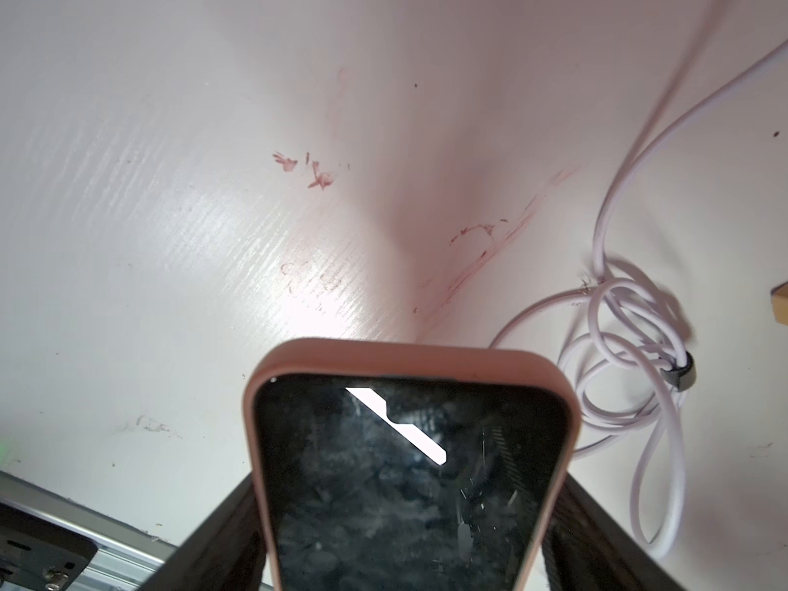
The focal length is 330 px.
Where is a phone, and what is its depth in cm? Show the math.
Pixel: (412, 446)
Edge pixels: (252, 464), (567, 464)
Span in pixels = 567 - 252 = 315 px
Physical span: about 8.0 cm
Depth = focal length * physical span / span in pixels = 330 * 8.0 / 315 = 8.4 cm
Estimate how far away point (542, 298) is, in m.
0.172
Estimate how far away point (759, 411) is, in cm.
21.1
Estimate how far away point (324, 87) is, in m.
0.130
